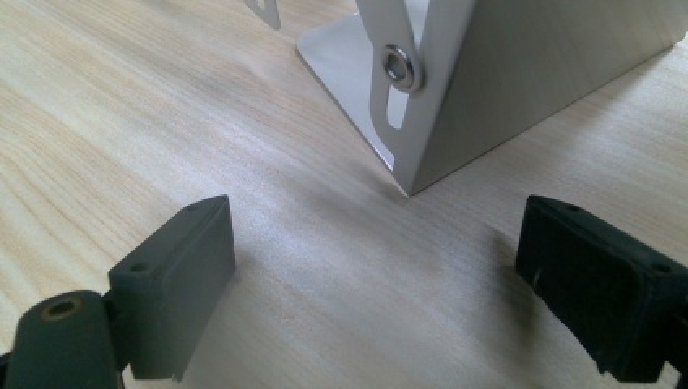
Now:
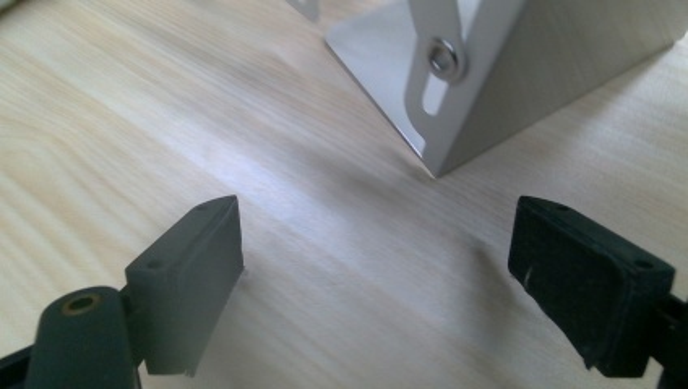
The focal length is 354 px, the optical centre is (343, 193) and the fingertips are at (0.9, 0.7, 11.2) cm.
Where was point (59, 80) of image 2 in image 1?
[13, 94]
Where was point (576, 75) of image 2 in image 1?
[565, 79]
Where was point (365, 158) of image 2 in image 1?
[333, 174]
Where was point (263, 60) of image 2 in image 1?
[230, 71]
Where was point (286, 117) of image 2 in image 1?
[251, 131]
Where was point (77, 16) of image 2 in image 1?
[40, 27]
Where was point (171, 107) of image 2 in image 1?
[128, 122]
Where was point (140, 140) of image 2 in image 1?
[94, 157]
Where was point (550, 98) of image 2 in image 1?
[537, 106]
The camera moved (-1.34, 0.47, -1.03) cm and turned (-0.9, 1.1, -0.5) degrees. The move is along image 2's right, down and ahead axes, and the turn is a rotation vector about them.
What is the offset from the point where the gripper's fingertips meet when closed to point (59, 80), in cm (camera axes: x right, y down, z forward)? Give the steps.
Same point in image 1: (13, 94)
Lens distortion: small
Without the rotation = (13, 94) rotated by (0.9, -1.1, 0.5) degrees = (-1, 83)
Parallax in x = -1 - 59 = -60 px
Pixels from centre = -1 - 343 = -344 px
Depth = (focal length * move right - pixels from centre * move ahead) / parallax = (354 * (-1.34) - (-344) * (-1.03)) / (-60) = (-474.36 - 354.32) / (-60) = -828.68 / (-60) = 13.8 cm
Right of the camera: about -11.2 cm
Down from the camera: about -4.5 cm
From the fingertips = (right, down, depth) - fingertips = (-11.2, -4.5, 13.8) - (0.9, 0.7, 11.2) = (-12.1, -5.2, 2.6) cm
Between the fingers? no
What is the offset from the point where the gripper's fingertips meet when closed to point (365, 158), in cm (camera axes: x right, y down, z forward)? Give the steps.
Same point in image 1: (333, 174)
Lens distortion: small
Without the rotation = (333, 174) rotated by (0.9, -1.1, 0.5) degrees = (326, 168)
Parallax in x = 326 - 365 = -39 px
Pixels from centre = 326 - 343 = -17 px
Depth = (focal length * move right - pixels from centre * move ahead) / parallax = (354 * (-1.34) - (-17) * (-1.03)) / (-39) = (-474.36 - 17.51) / (-39) = -491.87 / (-39) = 12.6 cm
Right of the camera = (x - centre x) * depth / focal length = (365 - 343) * 12.6 / 354 = 0.8 cm
Down from the camera = (y - centre y) * depth / focal length = (158 - 193) * 12.6 / 354 = -1.2 cm
From the fingertips = (right, down, depth) - fingertips = (0.8, -1.2, 12.6) - (0.9, 0.7, 11.2) = (-0.1, -1.9, 1.4) cm
Between the fingers? no
